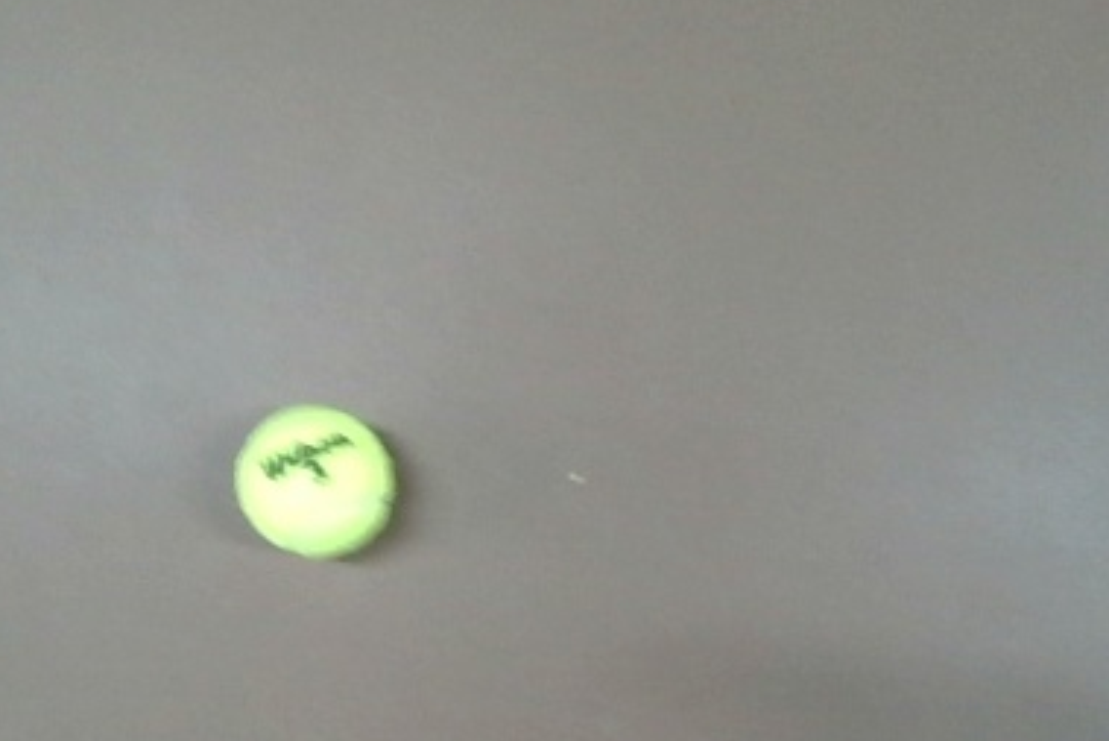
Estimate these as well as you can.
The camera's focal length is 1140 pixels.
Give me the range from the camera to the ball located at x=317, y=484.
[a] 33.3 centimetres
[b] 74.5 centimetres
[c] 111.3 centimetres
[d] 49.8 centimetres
d

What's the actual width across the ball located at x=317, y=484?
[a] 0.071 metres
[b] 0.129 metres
a

